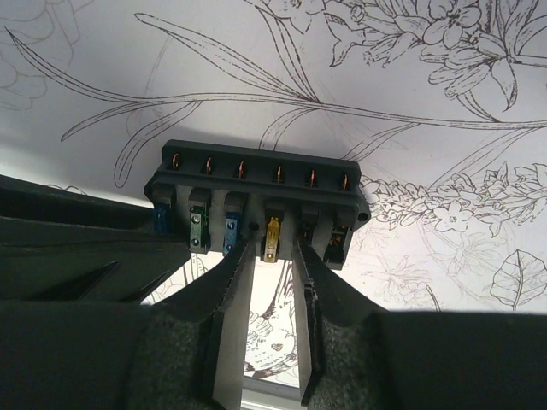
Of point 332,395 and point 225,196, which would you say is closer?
point 332,395

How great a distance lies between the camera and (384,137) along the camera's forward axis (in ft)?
0.513

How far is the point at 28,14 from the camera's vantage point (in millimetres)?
136

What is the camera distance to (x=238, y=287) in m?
0.092

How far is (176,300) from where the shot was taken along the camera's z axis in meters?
0.080

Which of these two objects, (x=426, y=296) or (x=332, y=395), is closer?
(x=332, y=395)

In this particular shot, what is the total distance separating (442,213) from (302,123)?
0.295 feet

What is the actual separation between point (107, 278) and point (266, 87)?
0.330ft

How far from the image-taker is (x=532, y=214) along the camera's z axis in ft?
0.575

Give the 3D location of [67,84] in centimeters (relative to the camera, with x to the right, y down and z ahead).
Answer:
(-9.4, -5.5, 15.0)

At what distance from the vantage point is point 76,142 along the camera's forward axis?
0.164 m

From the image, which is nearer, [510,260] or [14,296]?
[14,296]

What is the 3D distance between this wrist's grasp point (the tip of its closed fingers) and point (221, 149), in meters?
0.050

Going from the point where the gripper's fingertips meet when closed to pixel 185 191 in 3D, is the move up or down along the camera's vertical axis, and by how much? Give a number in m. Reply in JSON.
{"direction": "up", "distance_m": 0.025}

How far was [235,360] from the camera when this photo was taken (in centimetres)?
9.1

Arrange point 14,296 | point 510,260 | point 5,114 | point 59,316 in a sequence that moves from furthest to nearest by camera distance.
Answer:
point 510,260 → point 5,114 → point 14,296 → point 59,316

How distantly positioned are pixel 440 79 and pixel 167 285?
0.188m

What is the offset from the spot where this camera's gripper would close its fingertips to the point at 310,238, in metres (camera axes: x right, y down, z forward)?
(0.021, -0.003, 0.006)

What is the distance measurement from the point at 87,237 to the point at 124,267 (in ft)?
0.069

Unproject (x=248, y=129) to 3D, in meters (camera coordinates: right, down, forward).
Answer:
(-0.013, -0.036, 0.157)

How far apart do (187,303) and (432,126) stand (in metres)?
0.133

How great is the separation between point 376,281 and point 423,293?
3.2 cm

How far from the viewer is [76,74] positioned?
14.7 centimetres

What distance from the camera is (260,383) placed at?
0.268 m

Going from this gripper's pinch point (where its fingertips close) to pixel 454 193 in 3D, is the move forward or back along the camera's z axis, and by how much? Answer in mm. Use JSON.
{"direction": "forward", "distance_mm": 22}

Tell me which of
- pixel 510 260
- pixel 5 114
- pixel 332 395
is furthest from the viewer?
pixel 510 260

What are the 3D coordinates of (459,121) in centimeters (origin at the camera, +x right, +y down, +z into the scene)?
(8.3, -3.9, 15.1)
